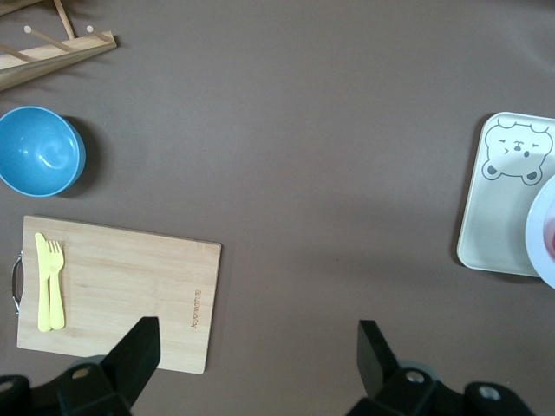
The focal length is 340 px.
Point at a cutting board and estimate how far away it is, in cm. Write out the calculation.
Location: (122, 276)
Edge pixels: (25, 281), (213, 309)
Size in pixels = √((213 - 25)² + (309 - 281)²) = 190 px
Actual size ≈ 32.5 cm
Distance = focal length × actual size / size in pixels = 340 × 32.5 / 190 = 58.2 cm
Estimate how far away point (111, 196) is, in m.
0.56
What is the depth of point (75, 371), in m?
0.10
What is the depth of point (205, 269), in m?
0.57
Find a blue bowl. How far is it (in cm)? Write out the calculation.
Location: (43, 155)
Edge pixels: (42, 107), (42, 196)
Size in pixels = 196 - 107 = 89 px
Actual size ≈ 13.5 cm
Distance = focal length × actual size / size in pixels = 340 × 13.5 / 89 = 51.6 cm
